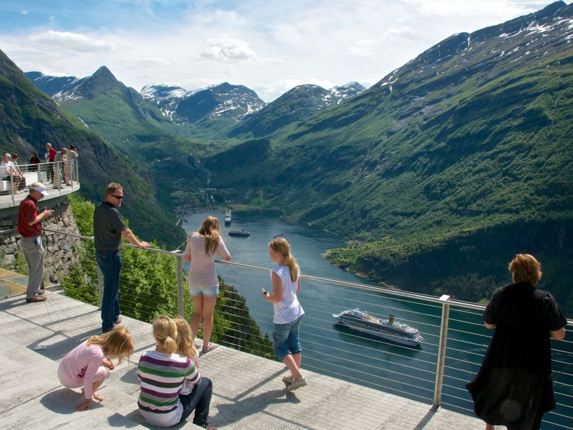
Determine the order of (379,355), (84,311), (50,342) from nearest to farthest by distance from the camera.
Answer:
(50,342), (84,311), (379,355)

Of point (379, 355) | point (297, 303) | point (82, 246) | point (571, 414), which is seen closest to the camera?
point (297, 303)

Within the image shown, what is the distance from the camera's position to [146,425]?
434 centimetres

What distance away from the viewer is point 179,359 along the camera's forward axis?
427 centimetres

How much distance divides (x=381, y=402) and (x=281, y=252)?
2117 mm

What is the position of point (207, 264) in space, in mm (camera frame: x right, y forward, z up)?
(-1022, 6069, -642)

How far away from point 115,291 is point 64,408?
262cm

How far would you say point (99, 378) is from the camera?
4.48m

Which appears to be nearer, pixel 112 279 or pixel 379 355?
pixel 112 279

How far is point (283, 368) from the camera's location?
623 centimetres

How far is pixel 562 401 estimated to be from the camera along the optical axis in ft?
163

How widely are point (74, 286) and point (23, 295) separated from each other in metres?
13.2

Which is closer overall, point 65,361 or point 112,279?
point 65,361

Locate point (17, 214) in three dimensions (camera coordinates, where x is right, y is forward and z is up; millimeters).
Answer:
(-8578, 14694, 8)

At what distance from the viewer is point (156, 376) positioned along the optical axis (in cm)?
422

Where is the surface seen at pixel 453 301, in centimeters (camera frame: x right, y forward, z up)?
(178, 508, -92)

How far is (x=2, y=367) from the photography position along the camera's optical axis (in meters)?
5.15

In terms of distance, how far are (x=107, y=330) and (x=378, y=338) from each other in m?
68.4

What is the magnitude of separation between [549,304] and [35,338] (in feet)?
21.2

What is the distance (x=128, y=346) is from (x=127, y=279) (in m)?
26.0

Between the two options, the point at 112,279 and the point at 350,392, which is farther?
the point at 112,279

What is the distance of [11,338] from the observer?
21.7 feet

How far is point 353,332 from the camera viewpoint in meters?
73.6
